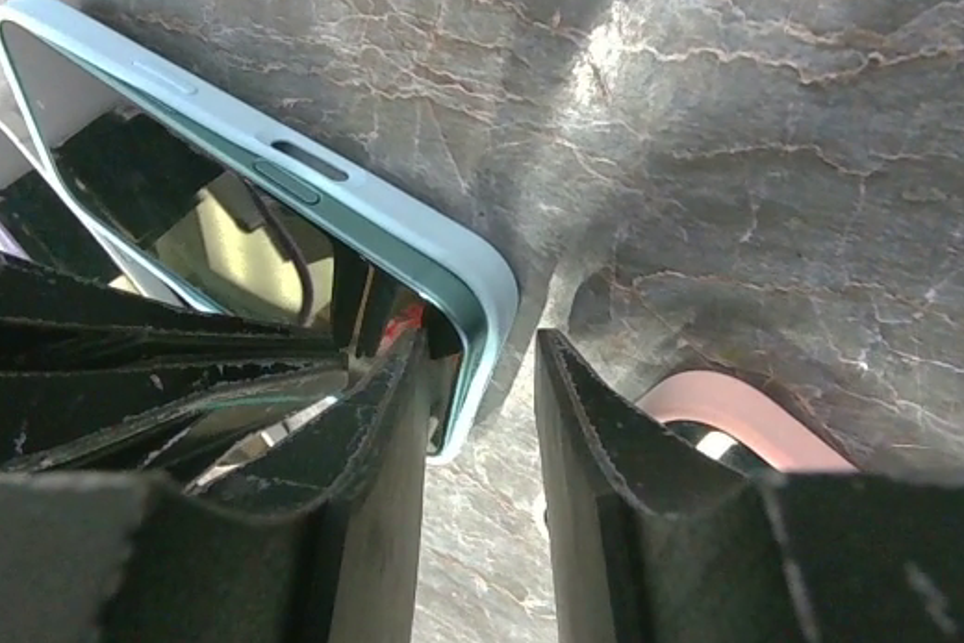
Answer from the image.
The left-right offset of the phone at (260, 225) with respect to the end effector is 0.052 meters to the left.
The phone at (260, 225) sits 0.168 meters from the camera.
